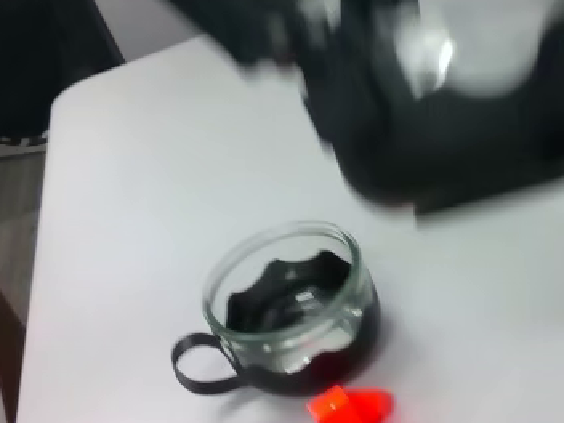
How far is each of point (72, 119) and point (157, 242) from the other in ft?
0.659

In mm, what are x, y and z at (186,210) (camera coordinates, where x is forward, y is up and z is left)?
(587, 1, 57)

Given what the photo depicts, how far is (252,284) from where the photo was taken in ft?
1.529

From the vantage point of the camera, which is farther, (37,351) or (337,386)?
(37,351)

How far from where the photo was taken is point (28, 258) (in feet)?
6.441

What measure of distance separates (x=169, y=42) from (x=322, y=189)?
42.0 centimetres

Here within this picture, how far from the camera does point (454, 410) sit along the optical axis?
15.74 inches

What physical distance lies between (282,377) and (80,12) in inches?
24.63

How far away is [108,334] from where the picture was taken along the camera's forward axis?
52.2 cm

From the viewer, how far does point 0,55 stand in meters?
2.280

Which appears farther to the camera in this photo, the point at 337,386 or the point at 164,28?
the point at 164,28

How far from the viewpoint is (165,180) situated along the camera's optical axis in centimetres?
62.1

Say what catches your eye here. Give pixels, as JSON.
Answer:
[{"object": "held cup", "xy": [478, 92]}]

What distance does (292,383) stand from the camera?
0.419m

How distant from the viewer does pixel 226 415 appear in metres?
0.445

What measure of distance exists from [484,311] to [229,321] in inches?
4.54

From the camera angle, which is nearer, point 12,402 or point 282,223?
point 282,223

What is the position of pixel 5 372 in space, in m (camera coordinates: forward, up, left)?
(0.868, -0.138, 0.237)
